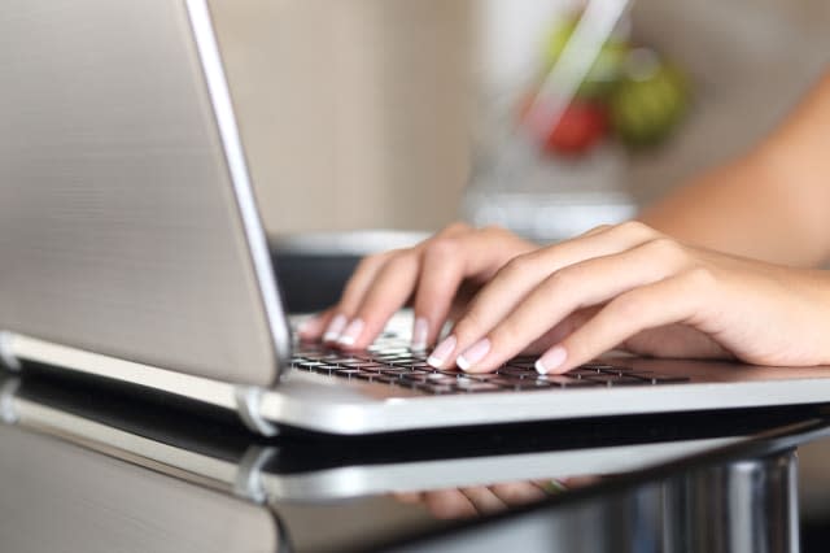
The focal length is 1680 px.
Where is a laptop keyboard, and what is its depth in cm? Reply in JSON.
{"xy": [455, 380], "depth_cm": 60.6}
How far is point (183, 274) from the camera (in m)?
0.57
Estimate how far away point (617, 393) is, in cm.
58.3
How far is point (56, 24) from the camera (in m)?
0.60
